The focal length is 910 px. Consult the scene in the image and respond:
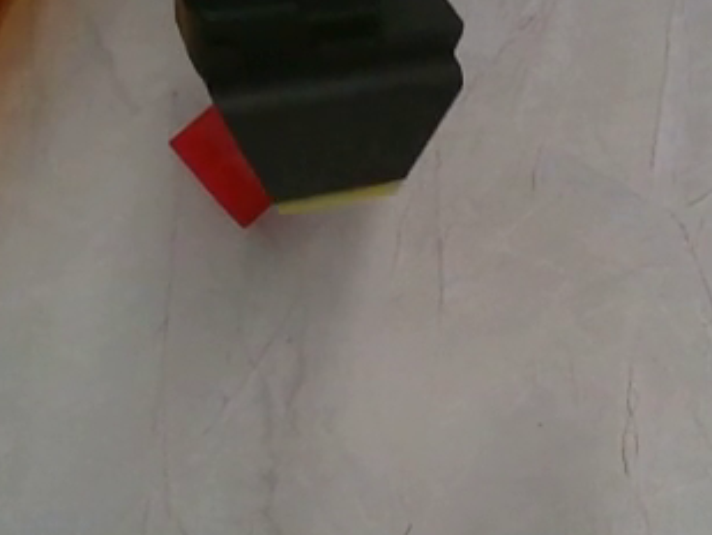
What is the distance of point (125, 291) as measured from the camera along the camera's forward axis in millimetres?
333

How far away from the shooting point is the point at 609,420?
0.866ft

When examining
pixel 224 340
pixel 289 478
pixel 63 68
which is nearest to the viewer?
pixel 289 478

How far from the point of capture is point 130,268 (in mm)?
336

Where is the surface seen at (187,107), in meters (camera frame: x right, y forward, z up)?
(-0.065, 0.358, 0.062)

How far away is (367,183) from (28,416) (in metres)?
0.166

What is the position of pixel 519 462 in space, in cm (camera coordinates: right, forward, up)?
(4.9, 26.7, -5.8)

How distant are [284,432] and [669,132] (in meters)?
0.160

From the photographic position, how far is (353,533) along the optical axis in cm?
27.4

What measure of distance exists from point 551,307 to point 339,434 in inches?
3.07

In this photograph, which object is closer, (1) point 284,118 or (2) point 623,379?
(1) point 284,118

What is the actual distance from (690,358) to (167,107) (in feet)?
0.716

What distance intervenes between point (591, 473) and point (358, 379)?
0.079m

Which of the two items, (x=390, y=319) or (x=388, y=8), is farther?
(x=390, y=319)

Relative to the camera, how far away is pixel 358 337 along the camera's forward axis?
29.9 centimetres

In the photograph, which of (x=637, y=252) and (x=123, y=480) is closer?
(x=637, y=252)

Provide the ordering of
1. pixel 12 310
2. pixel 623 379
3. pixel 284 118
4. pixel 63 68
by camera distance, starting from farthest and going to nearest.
1. pixel 63 68
2. pixel 12 310
3. pixel 623 379
4. pixel 284 118

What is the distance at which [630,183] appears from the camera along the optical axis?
291 millimetres

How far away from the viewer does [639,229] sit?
0.284 meters

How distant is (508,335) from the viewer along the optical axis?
0.929ft

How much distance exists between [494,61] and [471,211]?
0.196 feet

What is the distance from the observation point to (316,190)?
9.06 inches

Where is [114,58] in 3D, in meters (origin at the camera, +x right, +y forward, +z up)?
(-0.099, 0.379, 0.086)
